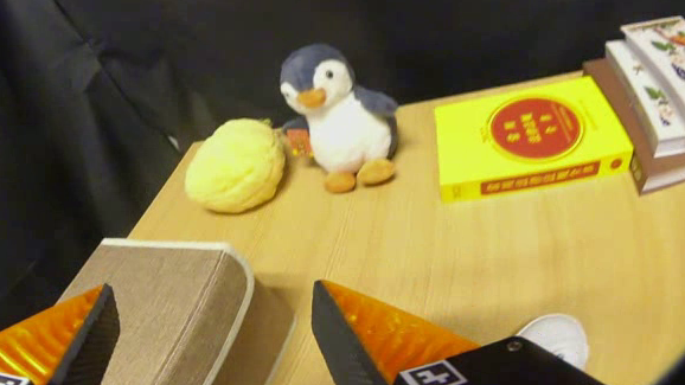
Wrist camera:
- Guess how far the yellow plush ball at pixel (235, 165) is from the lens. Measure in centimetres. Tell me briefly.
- 56.0 cm.
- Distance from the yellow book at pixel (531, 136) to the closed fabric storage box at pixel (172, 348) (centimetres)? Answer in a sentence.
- It comes to 49.1 cm.
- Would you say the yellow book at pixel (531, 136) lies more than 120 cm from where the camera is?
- nope
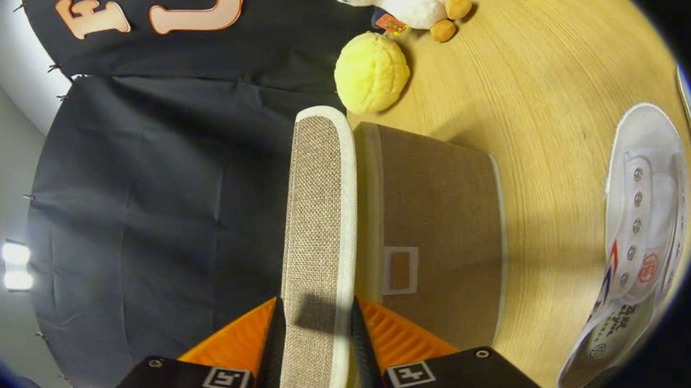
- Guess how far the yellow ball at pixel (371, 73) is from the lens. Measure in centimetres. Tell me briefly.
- 40.8 cm.
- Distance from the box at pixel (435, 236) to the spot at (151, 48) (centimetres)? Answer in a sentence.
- It comes to 107.8 cm.
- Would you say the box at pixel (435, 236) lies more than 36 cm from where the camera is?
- nope
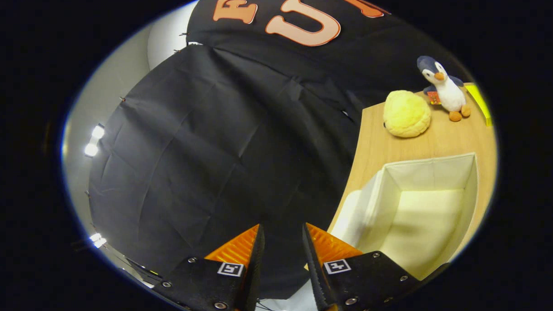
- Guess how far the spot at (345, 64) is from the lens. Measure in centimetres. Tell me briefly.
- 53.8 cm.
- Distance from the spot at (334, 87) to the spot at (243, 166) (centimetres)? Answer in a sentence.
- It comes to 71.9 cm.
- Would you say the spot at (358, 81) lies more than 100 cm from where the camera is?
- nope
